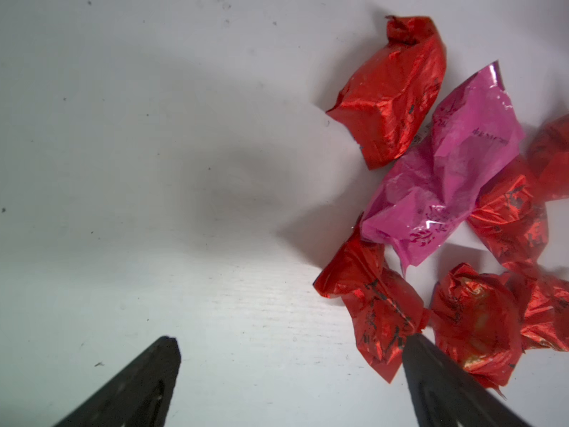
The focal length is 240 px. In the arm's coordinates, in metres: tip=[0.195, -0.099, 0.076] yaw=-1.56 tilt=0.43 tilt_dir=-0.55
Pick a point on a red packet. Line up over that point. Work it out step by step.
Red packet: at (388, 95)
Where the gripper would land: (270, 280)
Offset right in the image ~ 0.062 m
Offset up in the image ~ 0.105 m
Image right, in the arm's axes = (cos(yaw), sin(yaw)) = (cos(-1.56), sin(-1.56)) = (0.011, -1.000)
Image up, in the arm's axes = (-sin(yaw), cos(yaw)) = (1.000, 0.011)
Move = offset right * image right + offset up * image up = 0.062 * (0.011, -1.000) + 0.105 * (1.000, 0.011) = (0.106, -0.061) m
New position = tip + move = (0.195, -0.099) + (0.106, -0.061) = (0.301, -0.160) m
Length of the move = sqrt(0.106**2 + (-0.061)**2) = 0.122 m
Lined up already (within 0.02 m)? 0.122 >= 0.02, so no
